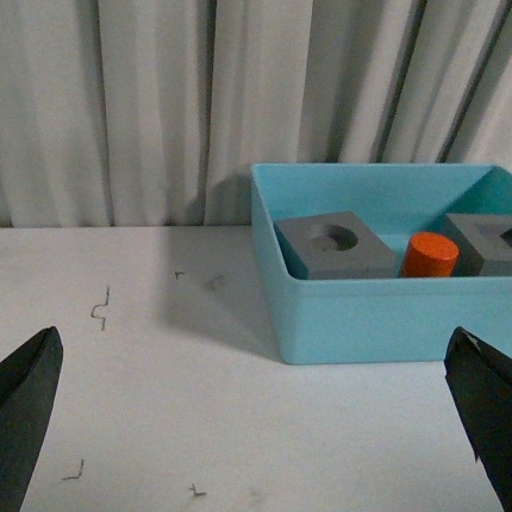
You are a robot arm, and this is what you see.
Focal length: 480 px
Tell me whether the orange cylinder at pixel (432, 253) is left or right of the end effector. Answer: right
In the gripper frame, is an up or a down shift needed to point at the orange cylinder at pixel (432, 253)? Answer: down
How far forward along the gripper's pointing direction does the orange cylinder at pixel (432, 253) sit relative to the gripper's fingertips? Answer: 11 inches
